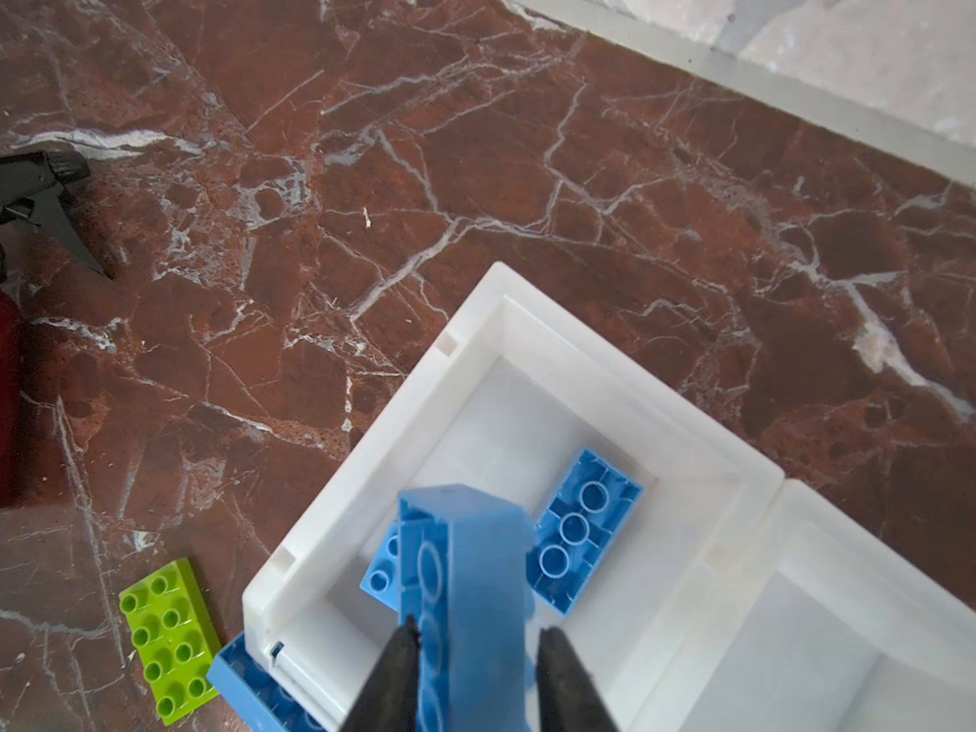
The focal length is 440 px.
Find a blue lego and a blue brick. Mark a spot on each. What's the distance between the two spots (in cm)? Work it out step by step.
Blue lego: pixel (590, 504), depth ≈ 19.9 cm
Blue brick: pixel (464, 534), depth ≈ 8.5 cm
Difference in the image plane ≈ 5.9 cm
Depth difference = 19.9 - 8.5 = 11.4 cm
Total distance = sqrt(difference in the image plane^2 + depth difference^2) = sqrt(5.9^2 + 11.4^2) = 12.8 cm
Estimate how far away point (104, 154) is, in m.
0.271
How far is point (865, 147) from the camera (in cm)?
24.7
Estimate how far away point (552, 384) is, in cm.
21.5
